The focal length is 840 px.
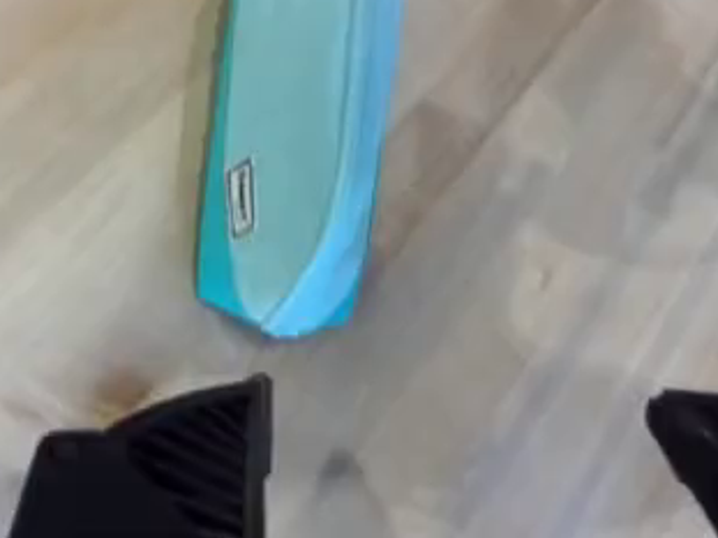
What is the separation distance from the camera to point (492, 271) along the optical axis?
1.513 feet

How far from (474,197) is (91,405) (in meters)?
0.237

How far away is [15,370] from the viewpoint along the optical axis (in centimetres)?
33.8

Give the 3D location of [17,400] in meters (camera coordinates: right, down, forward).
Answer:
(-0.142, 0.054, 0.334)

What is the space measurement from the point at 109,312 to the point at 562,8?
351 millimetres

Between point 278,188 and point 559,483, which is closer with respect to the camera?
point 278,188

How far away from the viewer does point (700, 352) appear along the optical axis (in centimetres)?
50.4

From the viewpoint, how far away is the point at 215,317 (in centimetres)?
38.5

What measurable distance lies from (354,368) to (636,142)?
249 mm

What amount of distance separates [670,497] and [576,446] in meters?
0.063

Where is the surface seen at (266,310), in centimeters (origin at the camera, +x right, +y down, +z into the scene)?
(-3.9, 1.7, 34.8)

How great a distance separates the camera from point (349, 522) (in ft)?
1.242

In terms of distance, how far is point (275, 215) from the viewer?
348mm

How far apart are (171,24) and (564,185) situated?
0.237 metres

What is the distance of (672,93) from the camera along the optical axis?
0.568 metres

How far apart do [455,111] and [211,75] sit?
14.2cm

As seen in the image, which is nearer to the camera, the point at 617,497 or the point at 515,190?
the point at 617,497

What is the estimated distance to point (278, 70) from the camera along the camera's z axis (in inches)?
14.65

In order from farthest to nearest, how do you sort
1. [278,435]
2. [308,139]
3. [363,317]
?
[363,317] → [278,435] → [308,139]

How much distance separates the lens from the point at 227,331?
1.264 feet

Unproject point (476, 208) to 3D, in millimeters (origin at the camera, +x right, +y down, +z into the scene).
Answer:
(63, -32, 471)

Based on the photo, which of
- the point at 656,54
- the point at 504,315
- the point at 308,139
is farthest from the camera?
the point at 656,54

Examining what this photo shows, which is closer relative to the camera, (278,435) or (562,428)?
(278,435)
